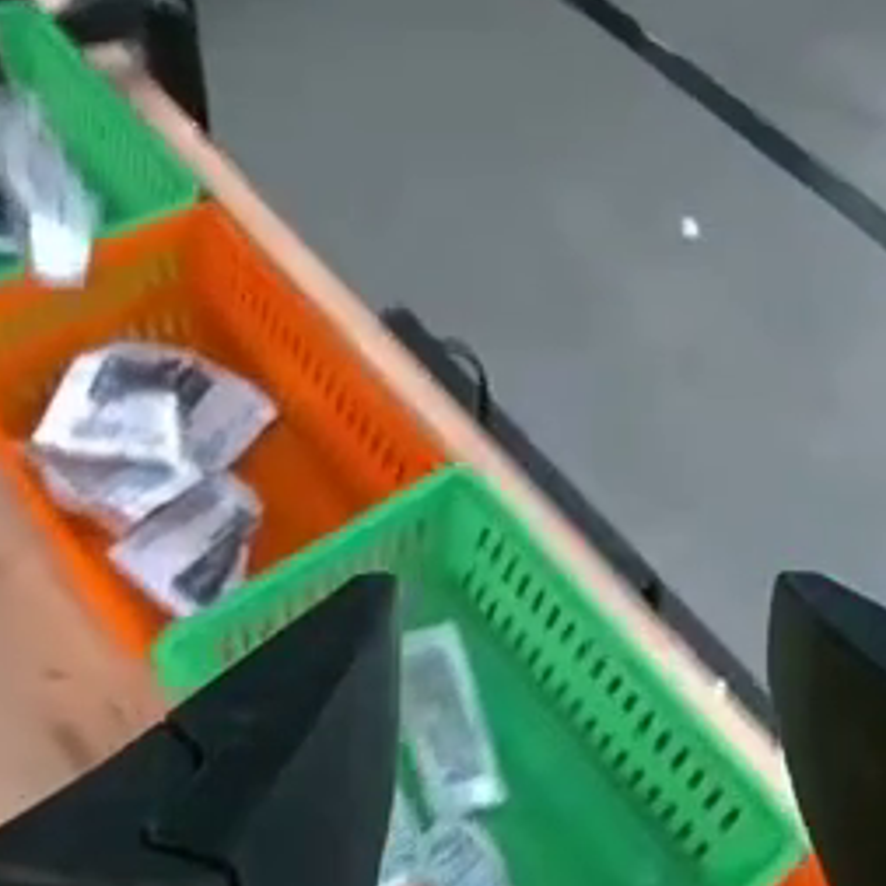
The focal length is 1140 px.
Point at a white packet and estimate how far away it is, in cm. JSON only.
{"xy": [446, 723], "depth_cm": 35.7}
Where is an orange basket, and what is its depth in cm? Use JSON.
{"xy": [187, 292], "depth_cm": 43.6}
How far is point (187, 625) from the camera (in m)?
0.314
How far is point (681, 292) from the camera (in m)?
1.712
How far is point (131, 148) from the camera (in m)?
0.451
